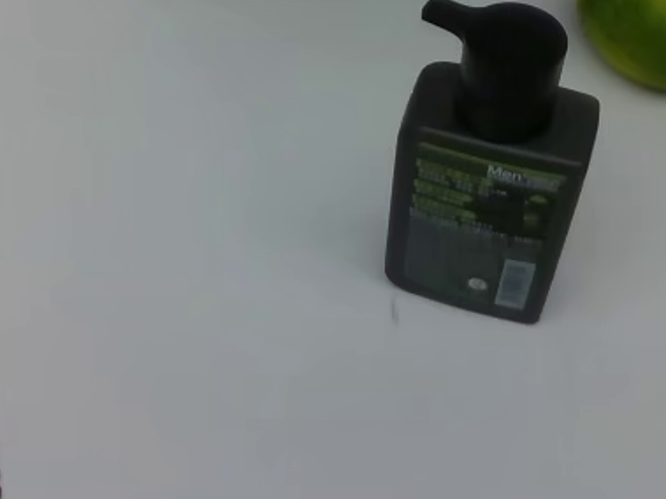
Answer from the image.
> In standard image coordinates, where y grows downward, which of the green citrus or the dark bottle at (494,137) has the larger y value?
the dark bottle
> If a scanner bar swept this photo starting at its right side, which would it pass over later, the dark bottle at (494,137) or the green citrus?
the dark bottle
> With y measured upward from the image's bottom edge, which of the green citrus or the dark bottle at (494,137) comes first when sorting by y descending?
the green citrus
> Which side of the frame, right or left, would you cut away to lose the green citrus while keeping the dark bottle at (494,137)?
right
